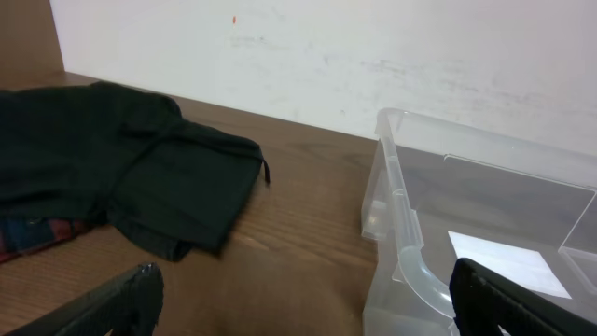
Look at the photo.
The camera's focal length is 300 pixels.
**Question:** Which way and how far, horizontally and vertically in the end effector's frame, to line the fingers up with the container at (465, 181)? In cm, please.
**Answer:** Right by 21.5cm, then down by 11.6cm.

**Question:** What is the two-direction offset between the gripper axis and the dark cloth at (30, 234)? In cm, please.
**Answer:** Left by 23.3cm, then down by 9.3cm.

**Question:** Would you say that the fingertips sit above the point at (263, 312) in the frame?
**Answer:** Yes.

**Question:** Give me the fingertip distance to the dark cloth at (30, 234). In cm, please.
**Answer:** About 28.5cm.

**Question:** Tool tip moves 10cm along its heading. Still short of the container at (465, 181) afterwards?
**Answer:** Yes.

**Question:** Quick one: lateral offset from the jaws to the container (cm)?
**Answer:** Right by 21.5cm.

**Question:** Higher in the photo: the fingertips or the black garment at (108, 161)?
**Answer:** The black garment at (108, 161).

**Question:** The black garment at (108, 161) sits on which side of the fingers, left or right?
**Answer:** Left.

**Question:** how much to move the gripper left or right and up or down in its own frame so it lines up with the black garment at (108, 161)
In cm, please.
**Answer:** Left by 18.6cm, then down by 5.1cm.

